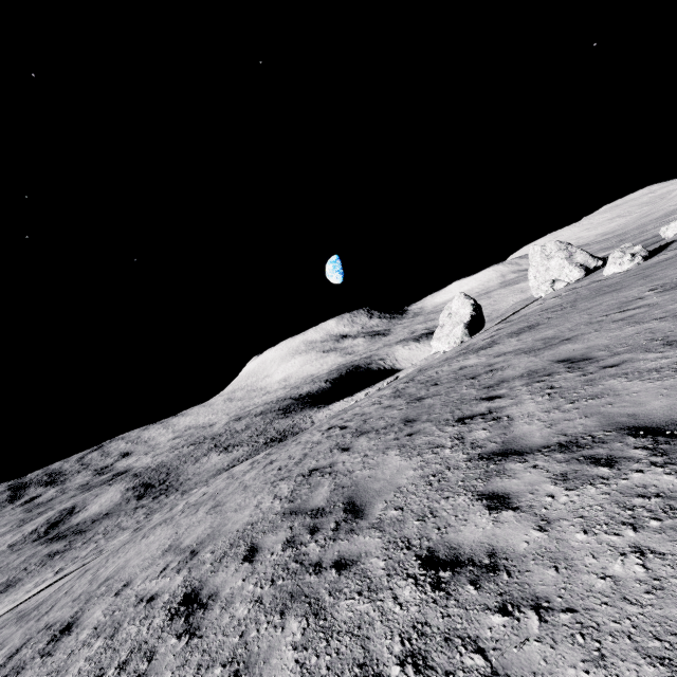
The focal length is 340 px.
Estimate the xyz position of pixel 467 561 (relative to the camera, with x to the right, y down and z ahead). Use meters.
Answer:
(1.25, 2.17, 3.30)

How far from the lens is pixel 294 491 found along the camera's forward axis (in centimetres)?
793

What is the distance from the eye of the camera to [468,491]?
14.7 ft

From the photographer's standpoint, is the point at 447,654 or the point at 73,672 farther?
the point at 73,672

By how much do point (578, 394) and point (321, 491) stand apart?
5.15m

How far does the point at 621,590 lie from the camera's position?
2.38 metres

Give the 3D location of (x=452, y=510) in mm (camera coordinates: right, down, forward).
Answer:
(1424, 2152, 4238)

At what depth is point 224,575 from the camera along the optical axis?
5.38 metres

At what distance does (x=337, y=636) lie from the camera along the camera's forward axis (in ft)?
10.4

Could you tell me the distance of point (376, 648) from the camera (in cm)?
285

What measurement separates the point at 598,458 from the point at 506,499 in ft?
3.71

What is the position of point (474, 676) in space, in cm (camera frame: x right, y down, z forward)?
(92, 229, 229)

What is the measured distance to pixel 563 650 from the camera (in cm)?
220

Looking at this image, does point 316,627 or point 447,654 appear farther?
point 316,627

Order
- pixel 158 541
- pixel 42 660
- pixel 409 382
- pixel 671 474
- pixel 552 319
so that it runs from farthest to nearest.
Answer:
pixel 409 382
pixel 552 319
pixel 158 541
pixel 42 660
pixel 671 474

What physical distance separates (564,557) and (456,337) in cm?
3630

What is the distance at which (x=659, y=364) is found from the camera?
17.6 feet

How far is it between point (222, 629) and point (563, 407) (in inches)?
226

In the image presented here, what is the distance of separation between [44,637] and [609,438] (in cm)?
1107

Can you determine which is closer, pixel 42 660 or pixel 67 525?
pixel 42 660

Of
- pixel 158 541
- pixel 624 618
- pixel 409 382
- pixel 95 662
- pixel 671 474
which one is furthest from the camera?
pixel 409 382

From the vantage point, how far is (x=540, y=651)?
7.39 feet

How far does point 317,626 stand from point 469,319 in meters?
37.9
